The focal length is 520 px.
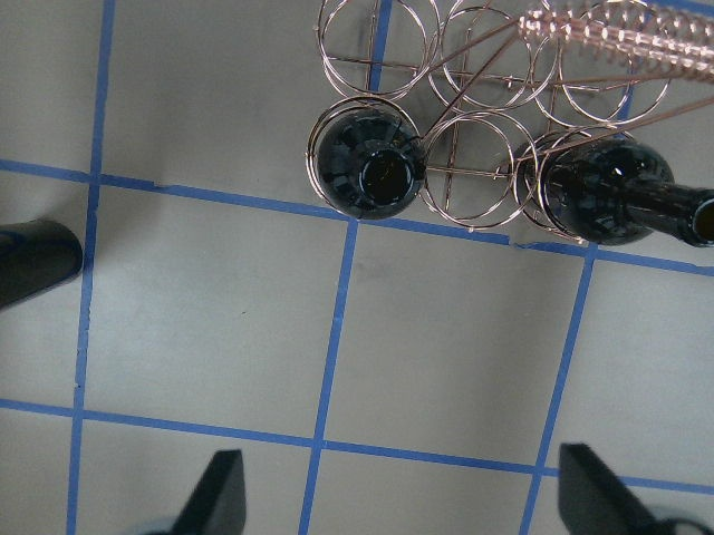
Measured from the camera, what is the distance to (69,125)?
18.47 inches

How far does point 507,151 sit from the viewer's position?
0.488 meters

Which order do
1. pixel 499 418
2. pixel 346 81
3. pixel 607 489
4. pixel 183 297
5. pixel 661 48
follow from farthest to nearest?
pixel 499 418
pixel 183 297
pixel 346 81
pixel 661 48
pixel 607 489

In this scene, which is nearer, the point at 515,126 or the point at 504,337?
the point at 515,126

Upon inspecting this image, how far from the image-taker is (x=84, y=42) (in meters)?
0.457

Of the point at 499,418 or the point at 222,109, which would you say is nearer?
the point at 222,109

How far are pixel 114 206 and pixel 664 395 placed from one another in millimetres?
584

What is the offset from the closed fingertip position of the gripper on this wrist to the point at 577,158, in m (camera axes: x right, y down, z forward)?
(0.135, -0.132, 0.191)

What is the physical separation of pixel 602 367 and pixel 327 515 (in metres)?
0.328

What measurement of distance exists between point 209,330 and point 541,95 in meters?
0.389

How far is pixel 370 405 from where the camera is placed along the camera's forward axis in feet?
1.731

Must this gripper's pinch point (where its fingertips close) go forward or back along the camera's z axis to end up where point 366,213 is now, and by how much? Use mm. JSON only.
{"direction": "forward", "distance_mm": 176}

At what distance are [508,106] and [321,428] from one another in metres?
0.363

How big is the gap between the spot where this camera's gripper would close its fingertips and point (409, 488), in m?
0.427

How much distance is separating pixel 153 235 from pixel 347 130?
0.257 m

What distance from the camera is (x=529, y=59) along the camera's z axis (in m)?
0.473

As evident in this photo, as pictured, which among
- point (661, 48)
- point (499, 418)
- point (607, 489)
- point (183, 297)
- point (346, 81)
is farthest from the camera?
point (499, 418)

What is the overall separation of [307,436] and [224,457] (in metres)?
0.411

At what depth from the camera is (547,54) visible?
473 mm

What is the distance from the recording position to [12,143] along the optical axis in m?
0.470

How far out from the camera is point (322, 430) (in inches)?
20.90

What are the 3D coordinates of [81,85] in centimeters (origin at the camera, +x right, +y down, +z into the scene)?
(-25.4, -16.2, 46.3)

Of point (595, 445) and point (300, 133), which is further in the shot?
point (595, 445)

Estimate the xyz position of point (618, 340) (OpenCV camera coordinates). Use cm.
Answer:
(26.0, 7.8, 52.5)

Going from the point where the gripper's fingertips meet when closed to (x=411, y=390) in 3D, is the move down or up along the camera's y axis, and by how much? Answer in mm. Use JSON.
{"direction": "down", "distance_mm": 69}

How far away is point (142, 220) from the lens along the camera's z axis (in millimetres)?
487

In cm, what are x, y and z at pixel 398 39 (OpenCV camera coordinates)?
(3.2, -20.3, 46.6)
